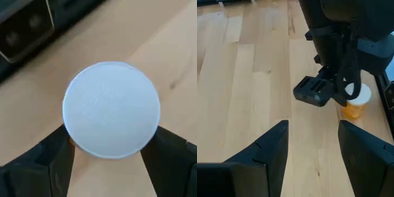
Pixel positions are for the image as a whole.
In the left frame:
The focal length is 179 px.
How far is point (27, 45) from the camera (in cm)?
12.7
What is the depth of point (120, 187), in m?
0.143
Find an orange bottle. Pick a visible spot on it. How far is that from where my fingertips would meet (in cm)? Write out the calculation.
Where the fingertips would meet: pixel (107, 127), depth ~ 10.9 cm
Orange bottle: pixel (112, 110), depth ~ 8.1 cm
Forward = object depth - fingertip depth = 8.1 - 10.9 = -2.8 cm
Right of the fingertips ~ 0.0 cm
Down from the fingertips ~ -1.3 cm
Straight-line distance = sqrt(forward**2 + right**2 + down**2) = sqrt((-2.8)**2 + 0.0**2 + (-1.3)**2) = 3.1 cm
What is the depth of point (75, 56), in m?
0.152
